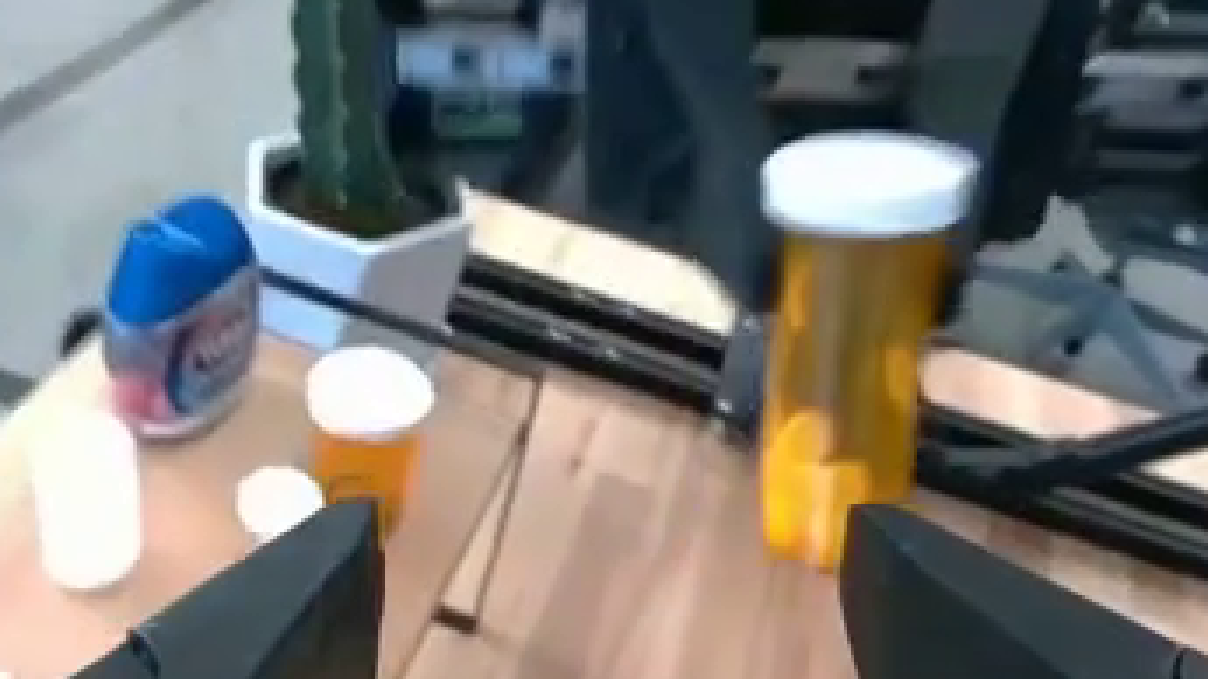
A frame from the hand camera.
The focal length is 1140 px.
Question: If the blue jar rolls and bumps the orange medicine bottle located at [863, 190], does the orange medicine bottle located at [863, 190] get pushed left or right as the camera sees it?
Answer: Right

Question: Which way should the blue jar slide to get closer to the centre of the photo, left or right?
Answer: Right

